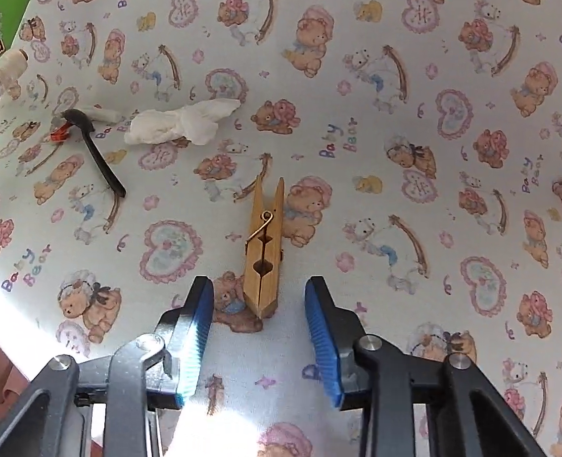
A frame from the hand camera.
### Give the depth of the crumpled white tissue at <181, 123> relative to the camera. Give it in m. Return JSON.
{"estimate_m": 0.180}

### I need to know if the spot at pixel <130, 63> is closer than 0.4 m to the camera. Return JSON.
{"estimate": true}

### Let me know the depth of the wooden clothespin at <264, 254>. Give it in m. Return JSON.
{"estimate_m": 0.128}

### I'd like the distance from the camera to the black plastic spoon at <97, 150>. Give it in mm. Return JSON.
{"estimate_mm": 176}

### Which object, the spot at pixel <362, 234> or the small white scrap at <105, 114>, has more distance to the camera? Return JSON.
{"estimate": "small white scrap at <105, 114>"}

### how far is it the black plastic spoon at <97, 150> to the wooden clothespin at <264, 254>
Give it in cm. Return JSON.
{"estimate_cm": 14.2}

